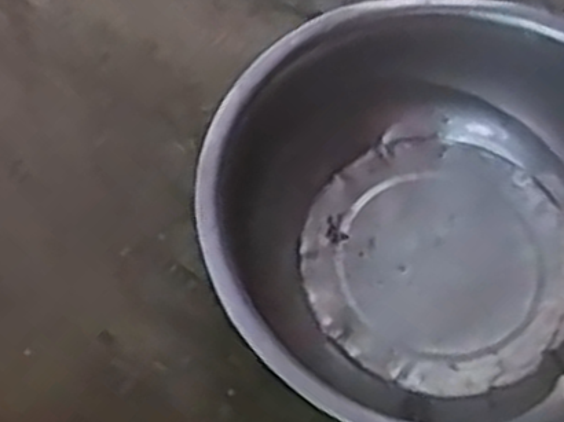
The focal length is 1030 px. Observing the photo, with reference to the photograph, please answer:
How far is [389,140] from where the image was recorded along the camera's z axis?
86.8cm

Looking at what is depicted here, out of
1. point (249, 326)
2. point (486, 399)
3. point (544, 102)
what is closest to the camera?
point (249, 326)

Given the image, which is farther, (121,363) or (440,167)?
(440,167)

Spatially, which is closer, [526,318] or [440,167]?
[526,318]

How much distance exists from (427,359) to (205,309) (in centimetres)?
17.3

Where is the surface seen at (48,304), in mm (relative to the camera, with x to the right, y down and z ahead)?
(-184, 74, 803)

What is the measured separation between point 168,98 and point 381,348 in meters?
0.307

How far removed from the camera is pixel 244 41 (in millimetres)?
955

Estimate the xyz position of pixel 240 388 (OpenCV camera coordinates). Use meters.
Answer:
(-0.032, 0.134, 0.775)

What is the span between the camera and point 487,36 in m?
0.858

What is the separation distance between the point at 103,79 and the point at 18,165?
13.2cm

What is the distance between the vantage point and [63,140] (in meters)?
0.877

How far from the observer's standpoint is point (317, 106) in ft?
2.812

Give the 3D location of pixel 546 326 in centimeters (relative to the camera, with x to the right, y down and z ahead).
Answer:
(20.2, 8.9, 80.2)

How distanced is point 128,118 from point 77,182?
83 millimetres

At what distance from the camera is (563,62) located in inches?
33.07

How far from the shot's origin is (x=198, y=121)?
2.945 ft

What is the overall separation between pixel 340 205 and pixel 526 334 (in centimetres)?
17.4

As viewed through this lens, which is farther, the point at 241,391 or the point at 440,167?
the point at 440,167

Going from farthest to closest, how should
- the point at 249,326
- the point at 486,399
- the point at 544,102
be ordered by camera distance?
the point at 544,102 → the point at 486,399 → the point at 249,326

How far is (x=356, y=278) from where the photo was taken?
801 mm

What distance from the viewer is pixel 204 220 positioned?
0.714 meters

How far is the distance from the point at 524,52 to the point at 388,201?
160 mm
